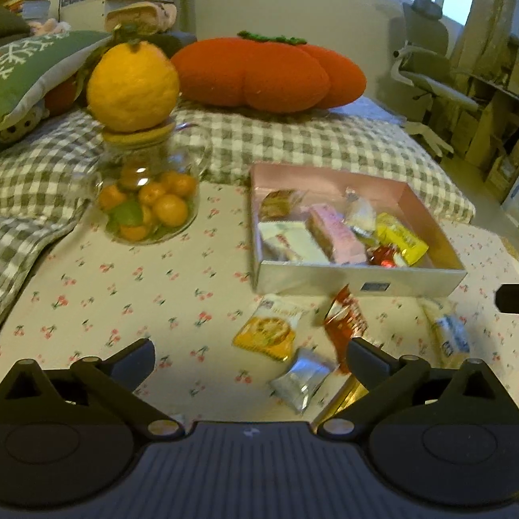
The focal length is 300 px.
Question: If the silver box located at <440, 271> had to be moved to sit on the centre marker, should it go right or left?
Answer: left

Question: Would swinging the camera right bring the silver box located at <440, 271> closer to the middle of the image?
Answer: yes

